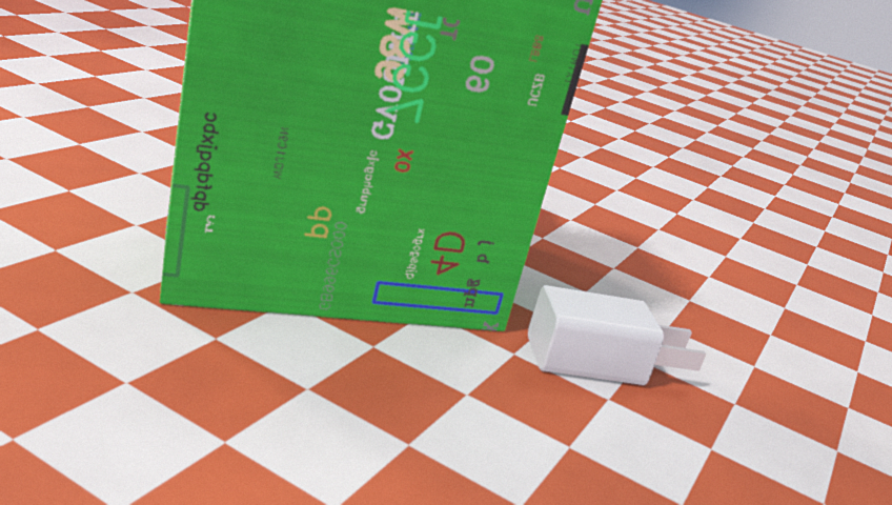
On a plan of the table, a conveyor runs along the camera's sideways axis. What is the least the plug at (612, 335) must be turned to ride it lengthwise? 6 degrees
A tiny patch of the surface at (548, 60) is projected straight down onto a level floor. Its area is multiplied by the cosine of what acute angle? 90 degrees
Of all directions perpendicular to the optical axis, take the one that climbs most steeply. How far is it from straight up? 24 degrees
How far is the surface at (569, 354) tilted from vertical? 0 degrees
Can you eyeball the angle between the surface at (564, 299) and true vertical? 90 degrees
